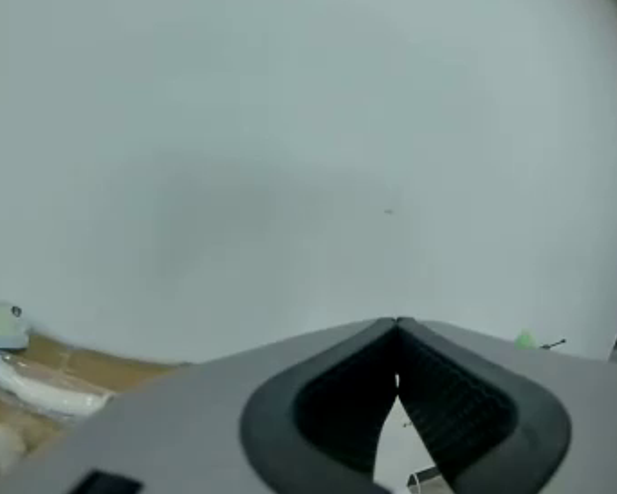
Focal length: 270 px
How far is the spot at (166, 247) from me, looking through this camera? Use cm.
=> 56 centimetres
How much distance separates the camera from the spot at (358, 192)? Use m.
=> 0.59 metres
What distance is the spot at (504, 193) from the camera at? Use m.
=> 0.65 metres
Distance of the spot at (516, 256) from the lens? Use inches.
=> 28 inches
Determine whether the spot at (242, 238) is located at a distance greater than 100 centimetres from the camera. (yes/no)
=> no
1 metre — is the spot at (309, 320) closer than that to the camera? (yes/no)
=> yes
